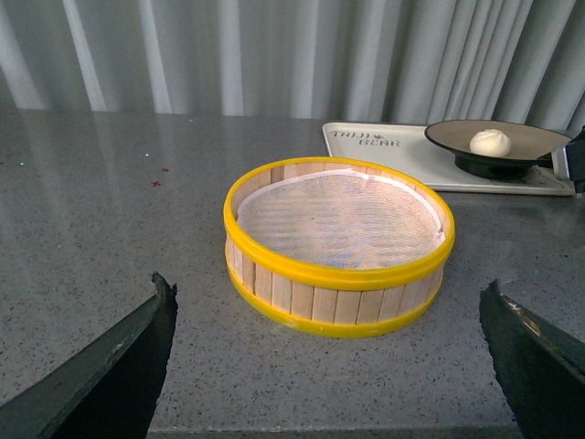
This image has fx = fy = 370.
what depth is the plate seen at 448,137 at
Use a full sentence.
From the lens, the plate seen at 448,137 is about 614 mm away.
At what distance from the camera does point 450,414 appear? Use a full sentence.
The depth of point 450,414 is 241 mm.
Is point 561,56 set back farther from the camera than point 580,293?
Yes
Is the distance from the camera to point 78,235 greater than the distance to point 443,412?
Yes
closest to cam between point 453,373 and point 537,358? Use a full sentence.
When point 453,373 and point 537,358 are compared by distance to the camera, the closer is point 537,358.
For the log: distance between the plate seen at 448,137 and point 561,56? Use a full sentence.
The vector from the plate seen at 448,137 to point 561,56 has a length of 381 mm.
